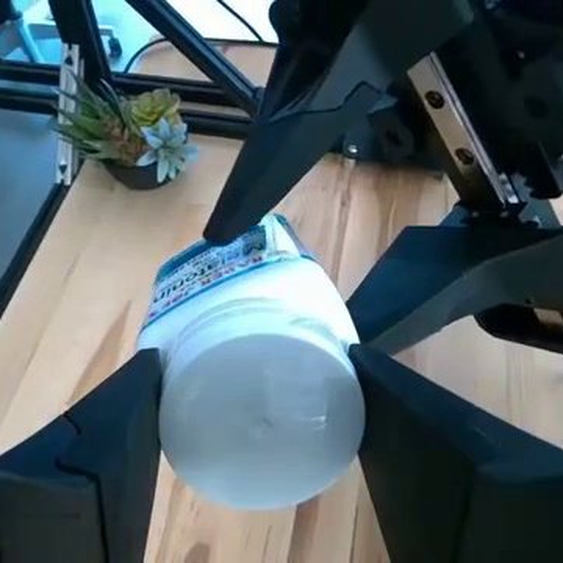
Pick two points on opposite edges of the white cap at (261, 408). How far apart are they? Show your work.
Real size ≈ 4.1 cm
Endpoints: (261, 301), (261, 509)
Size in the image = 509 - 301 = 208 px
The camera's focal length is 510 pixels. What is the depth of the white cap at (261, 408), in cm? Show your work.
Depth = focal length * real size / size in the image = 510 * 4.1 / 208 = 10.1 cm
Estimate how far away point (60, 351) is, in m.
0.481
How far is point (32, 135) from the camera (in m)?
1.813
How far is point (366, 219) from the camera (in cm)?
53.2
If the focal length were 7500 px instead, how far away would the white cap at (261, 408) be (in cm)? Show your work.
Depth = focal length * real size / size in the image = 7500 * 4.1 / 208 = 147.8 cm
